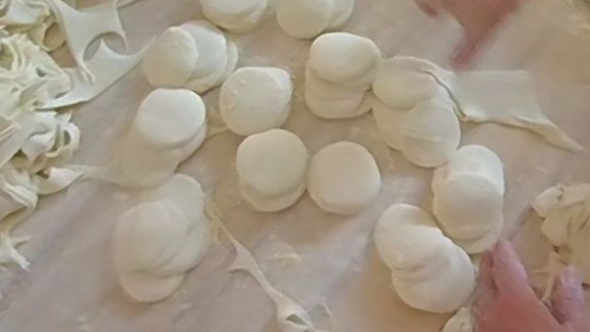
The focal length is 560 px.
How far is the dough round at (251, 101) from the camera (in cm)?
52.1
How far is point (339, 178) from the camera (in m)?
0.50
